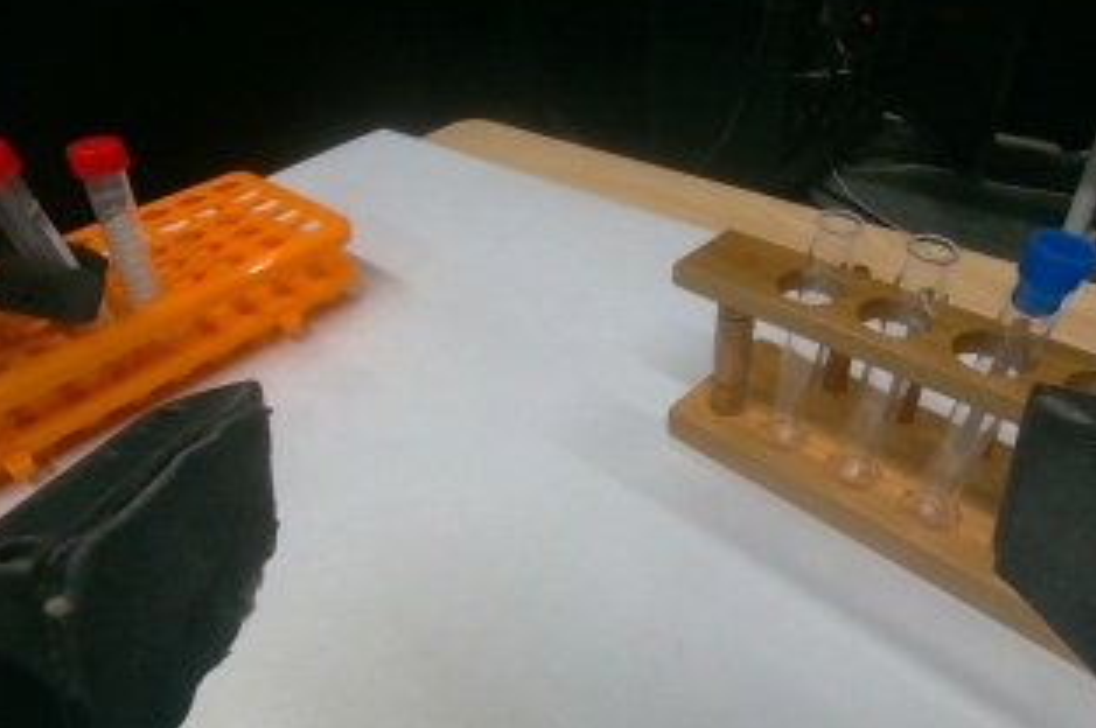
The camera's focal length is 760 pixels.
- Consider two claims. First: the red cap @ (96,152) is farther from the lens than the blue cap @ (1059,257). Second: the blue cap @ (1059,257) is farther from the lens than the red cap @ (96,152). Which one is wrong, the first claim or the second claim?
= the second claim
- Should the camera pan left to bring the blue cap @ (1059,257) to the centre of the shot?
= no
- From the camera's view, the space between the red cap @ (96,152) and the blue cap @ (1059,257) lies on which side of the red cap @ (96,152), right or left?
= right
